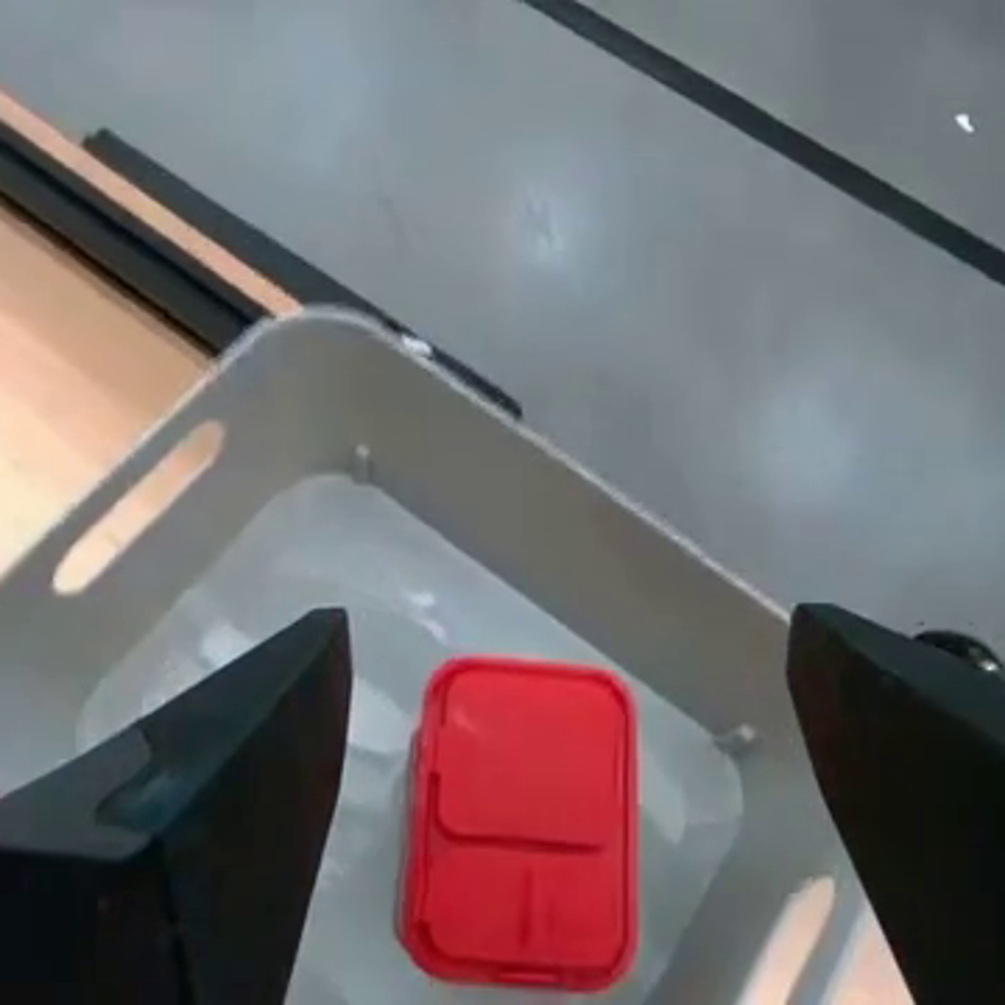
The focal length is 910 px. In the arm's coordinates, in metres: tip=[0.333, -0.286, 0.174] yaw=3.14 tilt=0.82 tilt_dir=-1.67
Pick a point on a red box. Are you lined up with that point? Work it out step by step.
Red box: pixel (523, 797)
Spot straight below the gripper: (479, 784)
Offset right in the image ≈ 0.009 m
Offset up in the image ≈ -0.003 m
Image right, in the arm's axes = (cos(yaw), sin(yaw)) = (cos(3.14), sin(3.14)) = (-1.000, 0.002)
Image up, in the arm's axes = (-sin(yaw), cos(yaw)) = (-0.002, -1.000)
Move = offset right · image right + offset up · image up = 0.009 · (-1.000, 0.002) + (-0.003) · (-0.002, -1.000) = (-0.009, 0.003) m
Goal = tip + move = (0.333, -0.286) + (-0.009, 0.003) = (0.324, -0.283) m
Distance to move = √((-0.009)² + 0.003²) = 0.009 m
Lined up (within 0.02 m)? 0.009 < 0.02, so yes
